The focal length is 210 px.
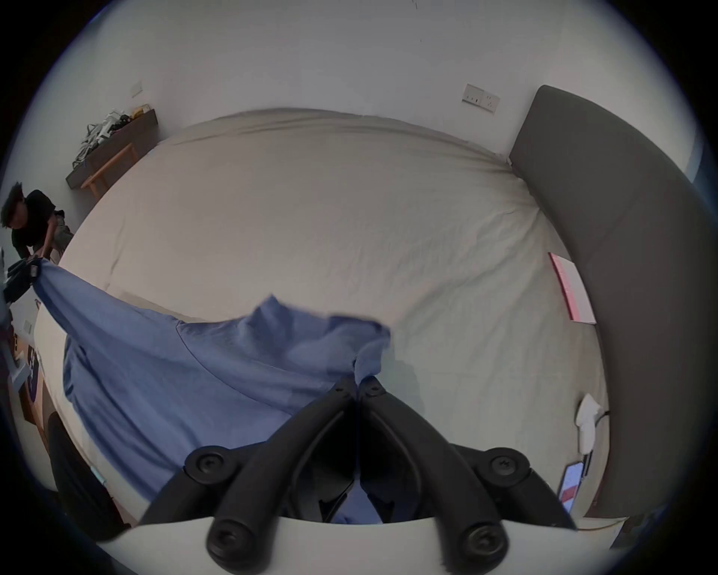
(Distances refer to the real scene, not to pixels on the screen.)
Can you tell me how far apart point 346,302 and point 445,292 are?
16.4 centimetres

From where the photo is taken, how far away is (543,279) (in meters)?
0.381

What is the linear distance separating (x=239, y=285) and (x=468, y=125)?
1.163 m

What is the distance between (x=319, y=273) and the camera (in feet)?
1.057

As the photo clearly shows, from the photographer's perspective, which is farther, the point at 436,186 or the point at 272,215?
the point at 436,186

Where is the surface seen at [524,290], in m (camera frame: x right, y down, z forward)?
(0.345, 0.005, 0.355)

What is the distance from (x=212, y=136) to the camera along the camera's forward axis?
0.633 metres

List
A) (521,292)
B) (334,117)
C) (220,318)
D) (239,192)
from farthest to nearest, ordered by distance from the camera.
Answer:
(334,117) → (239,192) → (521,292) → (220,318)

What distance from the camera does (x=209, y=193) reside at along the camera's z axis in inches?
16.10

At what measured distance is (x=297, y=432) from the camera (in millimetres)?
60

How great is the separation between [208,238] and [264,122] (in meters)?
0.729

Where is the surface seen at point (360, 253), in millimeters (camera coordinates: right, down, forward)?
(3, -57, 350)

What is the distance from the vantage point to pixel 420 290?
32.5 cm

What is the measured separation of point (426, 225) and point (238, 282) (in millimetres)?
366

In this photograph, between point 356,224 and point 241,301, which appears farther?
point 356,224

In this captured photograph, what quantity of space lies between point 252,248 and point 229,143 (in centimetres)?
60.2

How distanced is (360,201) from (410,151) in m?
0.370

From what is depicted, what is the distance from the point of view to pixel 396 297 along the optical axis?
1.031 ft

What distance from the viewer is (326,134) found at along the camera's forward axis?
621mm

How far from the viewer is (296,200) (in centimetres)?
40.8

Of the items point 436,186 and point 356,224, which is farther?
point 436,186

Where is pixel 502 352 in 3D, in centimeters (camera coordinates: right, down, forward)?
(23.3, 10.4, 28.4)

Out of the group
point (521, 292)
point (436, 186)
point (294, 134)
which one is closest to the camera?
point (521, 292)
